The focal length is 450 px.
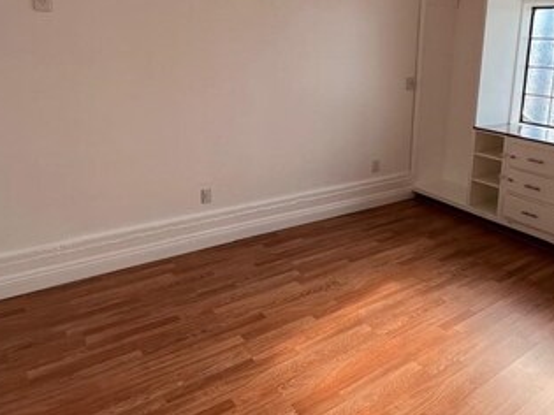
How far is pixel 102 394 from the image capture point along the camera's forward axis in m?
2.16

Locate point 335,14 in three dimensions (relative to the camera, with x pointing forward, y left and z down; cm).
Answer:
(331, -47, -152)

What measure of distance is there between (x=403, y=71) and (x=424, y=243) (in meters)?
1.59

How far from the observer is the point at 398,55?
146 inches

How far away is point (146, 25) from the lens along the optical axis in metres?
2.77

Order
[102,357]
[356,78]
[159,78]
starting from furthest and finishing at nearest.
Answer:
1. [356,78]
2. [159,78]
3. [102,357]

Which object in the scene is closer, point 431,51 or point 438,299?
point 438,299

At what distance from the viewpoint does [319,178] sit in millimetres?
3726

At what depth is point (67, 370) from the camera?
232 centimetres

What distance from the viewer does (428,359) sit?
214cm

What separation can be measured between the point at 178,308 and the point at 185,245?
677 millimetres

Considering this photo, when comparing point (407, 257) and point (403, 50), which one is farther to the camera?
point (403, 50)

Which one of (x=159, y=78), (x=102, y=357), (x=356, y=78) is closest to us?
(x=102, y=357)

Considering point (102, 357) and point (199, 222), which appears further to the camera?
point (199, 222)

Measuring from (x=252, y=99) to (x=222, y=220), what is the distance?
0.89 metres

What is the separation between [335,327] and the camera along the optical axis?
242cm

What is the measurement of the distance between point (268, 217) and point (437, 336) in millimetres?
1654

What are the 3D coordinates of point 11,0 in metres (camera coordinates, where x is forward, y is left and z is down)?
(2.46, 1.30, -1.07)

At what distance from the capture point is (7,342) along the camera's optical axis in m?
2.55

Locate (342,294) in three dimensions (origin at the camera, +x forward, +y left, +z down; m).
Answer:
(2.71, -0.41, 0.49)

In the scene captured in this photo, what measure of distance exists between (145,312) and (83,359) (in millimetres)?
386

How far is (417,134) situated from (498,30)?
1.18 m

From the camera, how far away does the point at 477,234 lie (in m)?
3.39
